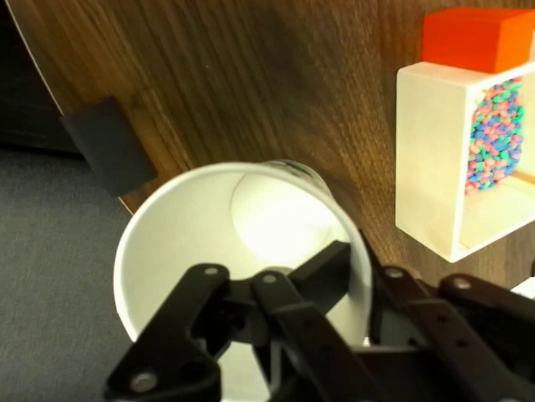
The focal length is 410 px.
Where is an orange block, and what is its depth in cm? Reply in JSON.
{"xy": [477, 39], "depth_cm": 24.9}
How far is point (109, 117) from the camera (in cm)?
20.9
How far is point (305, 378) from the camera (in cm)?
8.1
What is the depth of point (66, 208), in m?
0.761
